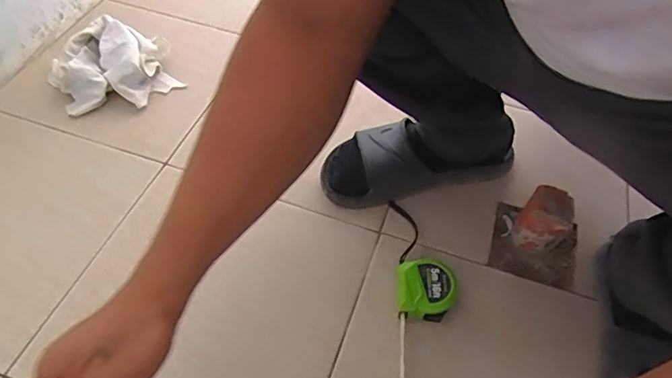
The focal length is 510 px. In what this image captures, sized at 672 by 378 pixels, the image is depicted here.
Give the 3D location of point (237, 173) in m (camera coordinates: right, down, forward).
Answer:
(-0.074, -0.012, 0.379)

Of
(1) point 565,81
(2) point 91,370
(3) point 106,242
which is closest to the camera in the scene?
(2) point 91,370

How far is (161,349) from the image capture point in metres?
0.35

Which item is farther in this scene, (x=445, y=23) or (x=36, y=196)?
(x=36, y=196)

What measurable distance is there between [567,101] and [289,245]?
34.3 cm

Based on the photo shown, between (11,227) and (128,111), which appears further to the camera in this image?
(128,111)

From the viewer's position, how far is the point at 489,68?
1.567ft

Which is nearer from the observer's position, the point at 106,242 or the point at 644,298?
the point at 644,298

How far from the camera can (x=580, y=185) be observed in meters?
0.70

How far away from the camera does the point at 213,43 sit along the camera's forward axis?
825mm

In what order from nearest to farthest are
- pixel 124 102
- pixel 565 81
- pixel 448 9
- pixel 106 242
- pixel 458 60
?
pixel 565 81 < pixel 448 9 < pixel 458 60 < pixel 106 242 < pixel 124 102

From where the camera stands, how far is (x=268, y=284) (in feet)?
1.89

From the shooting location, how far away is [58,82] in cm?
72.2

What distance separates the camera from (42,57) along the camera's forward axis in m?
0.79

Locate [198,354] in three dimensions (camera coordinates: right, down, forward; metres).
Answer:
(-0.138, 0.166, 0.510)

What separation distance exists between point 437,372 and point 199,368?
24.2 centimetres

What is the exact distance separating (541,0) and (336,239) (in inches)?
15.45

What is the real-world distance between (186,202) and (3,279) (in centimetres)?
33.0

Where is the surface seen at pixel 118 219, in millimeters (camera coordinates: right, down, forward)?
(-265, 37, 620)

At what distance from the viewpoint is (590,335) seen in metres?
0.56

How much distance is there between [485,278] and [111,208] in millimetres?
464

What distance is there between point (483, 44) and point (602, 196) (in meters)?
0.36

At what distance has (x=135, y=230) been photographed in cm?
60.8
